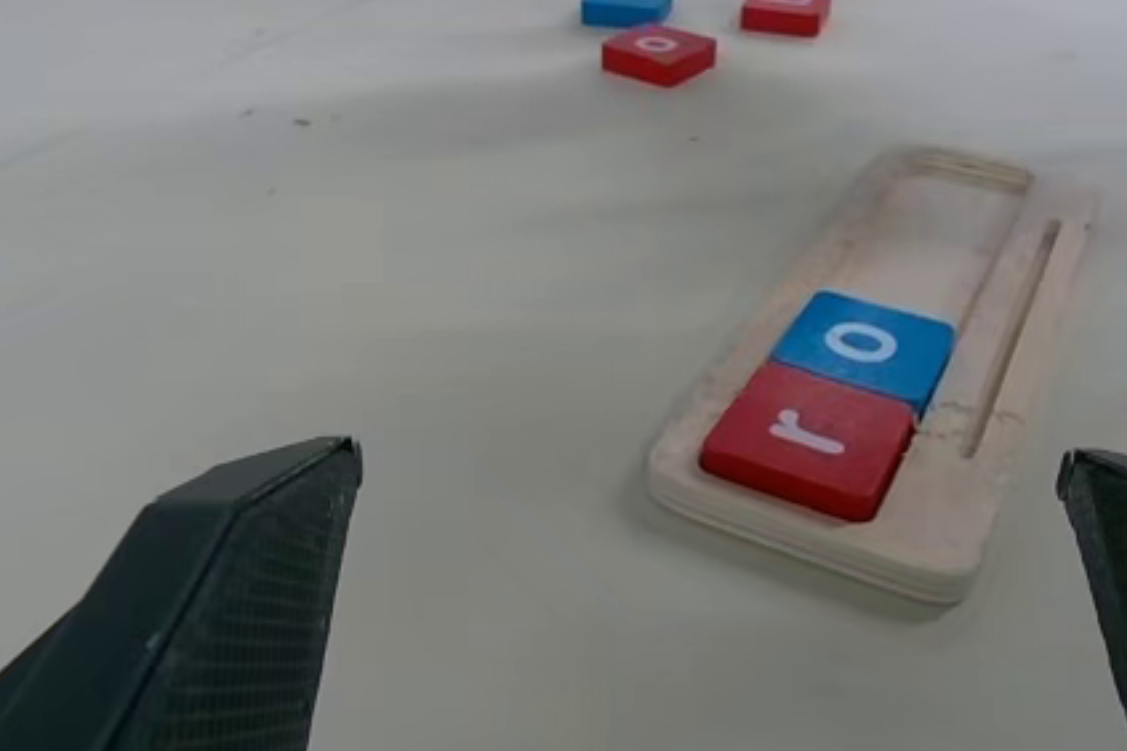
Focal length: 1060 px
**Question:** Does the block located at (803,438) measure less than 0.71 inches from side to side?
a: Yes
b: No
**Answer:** b

